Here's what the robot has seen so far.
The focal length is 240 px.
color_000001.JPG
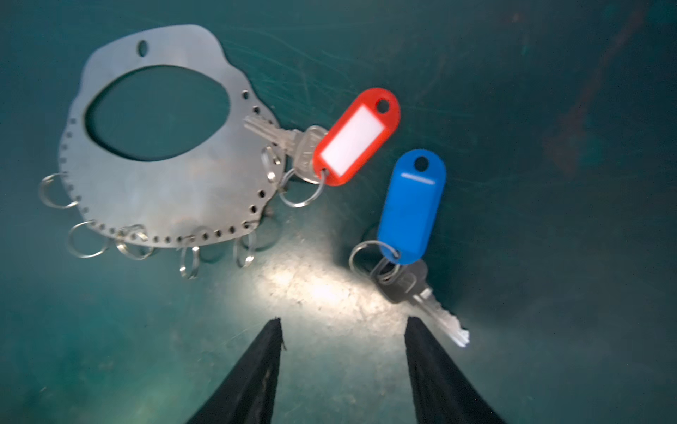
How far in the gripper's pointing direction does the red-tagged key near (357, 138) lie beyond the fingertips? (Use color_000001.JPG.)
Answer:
~41 millimetres
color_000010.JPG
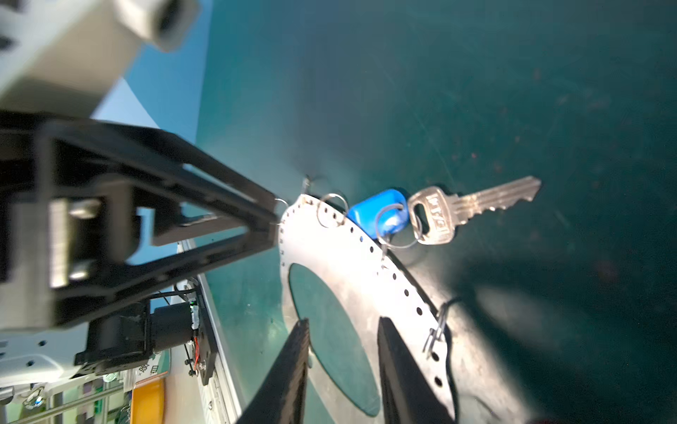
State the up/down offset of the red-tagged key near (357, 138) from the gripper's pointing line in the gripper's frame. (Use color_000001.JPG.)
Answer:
61 millimetres up
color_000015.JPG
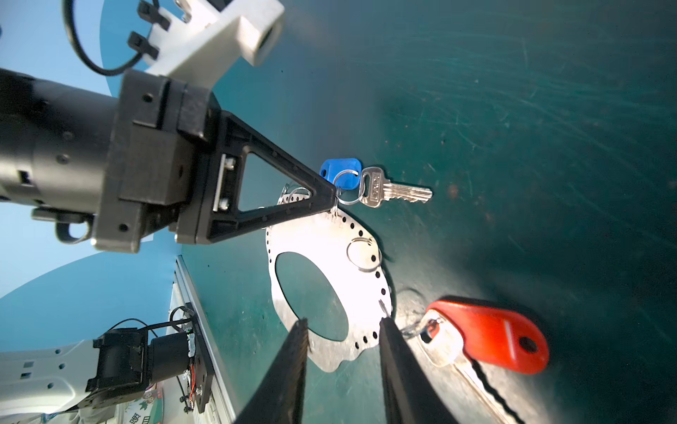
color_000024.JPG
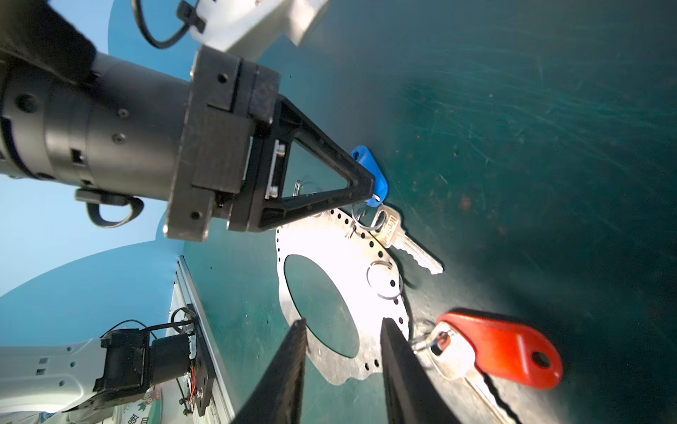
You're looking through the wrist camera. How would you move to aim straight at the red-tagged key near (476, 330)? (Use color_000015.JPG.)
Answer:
62 millimetres right, 12 millimetres down
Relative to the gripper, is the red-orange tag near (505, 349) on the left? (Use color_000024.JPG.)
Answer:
no
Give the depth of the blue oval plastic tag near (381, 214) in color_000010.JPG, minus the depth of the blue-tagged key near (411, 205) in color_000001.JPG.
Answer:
31 millimetres
